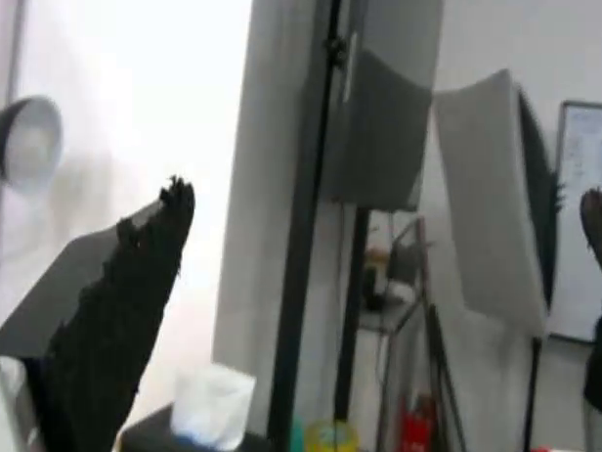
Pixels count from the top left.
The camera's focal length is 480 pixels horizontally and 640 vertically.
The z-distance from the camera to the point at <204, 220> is 88.2 cm.
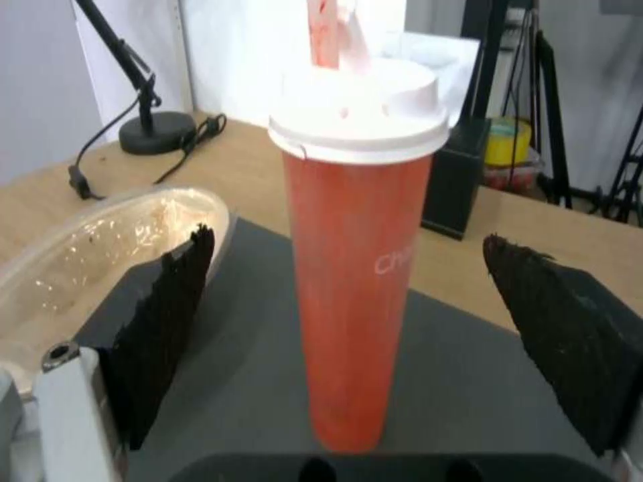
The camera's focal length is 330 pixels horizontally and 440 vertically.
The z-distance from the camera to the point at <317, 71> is 13.6 cm.
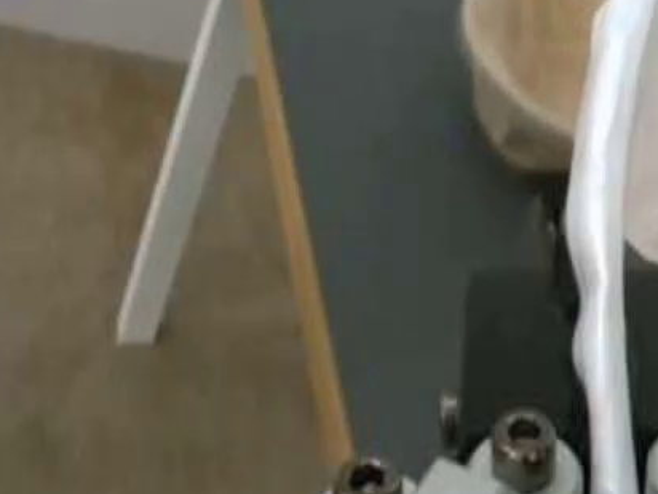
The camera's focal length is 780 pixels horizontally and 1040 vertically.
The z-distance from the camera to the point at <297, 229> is 47.3 cm.
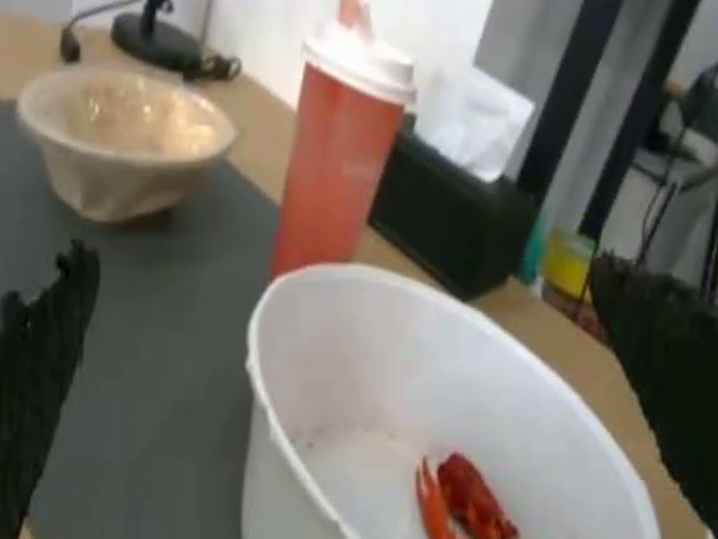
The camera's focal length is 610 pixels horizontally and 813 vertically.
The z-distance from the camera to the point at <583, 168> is 134.2 cm.
